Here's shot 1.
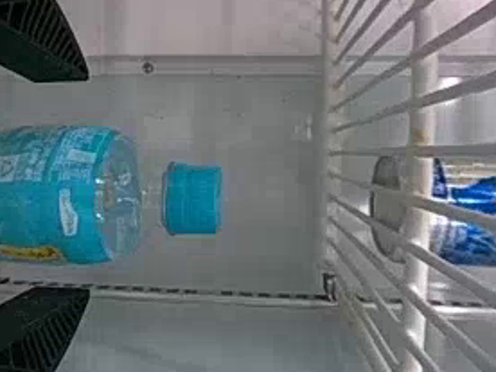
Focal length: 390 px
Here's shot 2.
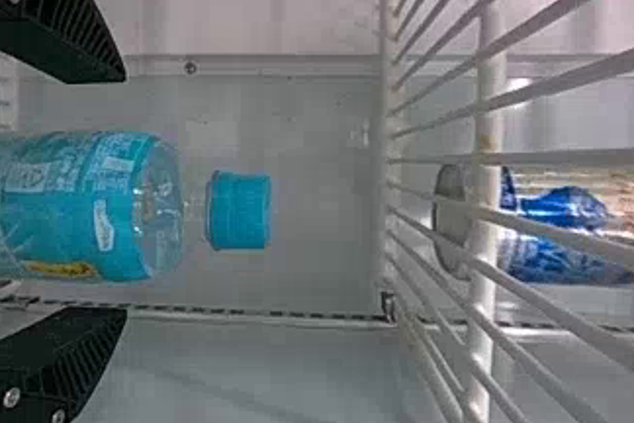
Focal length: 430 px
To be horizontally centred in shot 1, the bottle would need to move right.
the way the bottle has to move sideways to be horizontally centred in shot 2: right.
